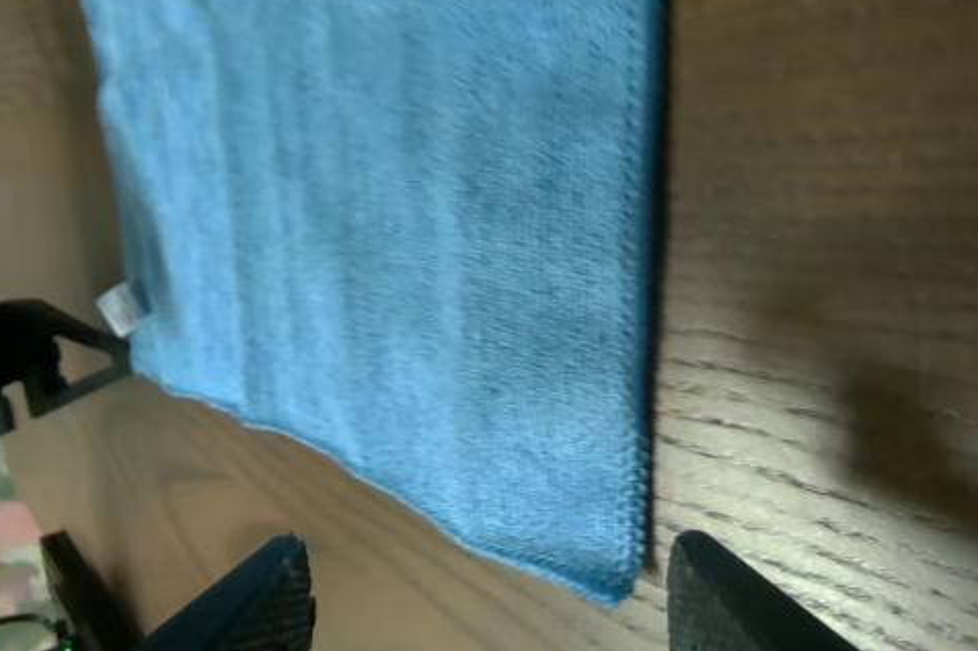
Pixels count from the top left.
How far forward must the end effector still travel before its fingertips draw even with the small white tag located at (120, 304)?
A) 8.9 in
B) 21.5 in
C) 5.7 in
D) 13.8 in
A
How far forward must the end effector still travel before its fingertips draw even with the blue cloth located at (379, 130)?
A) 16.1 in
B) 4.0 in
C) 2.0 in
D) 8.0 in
B
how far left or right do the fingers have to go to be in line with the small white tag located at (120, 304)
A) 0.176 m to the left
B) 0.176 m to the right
A
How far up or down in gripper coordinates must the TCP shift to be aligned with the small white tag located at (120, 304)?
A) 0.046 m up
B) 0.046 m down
B
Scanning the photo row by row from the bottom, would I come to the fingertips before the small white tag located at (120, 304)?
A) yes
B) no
A
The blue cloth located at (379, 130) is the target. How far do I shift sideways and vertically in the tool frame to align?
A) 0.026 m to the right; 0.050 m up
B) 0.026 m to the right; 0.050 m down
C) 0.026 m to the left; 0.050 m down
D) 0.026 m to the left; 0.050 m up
D
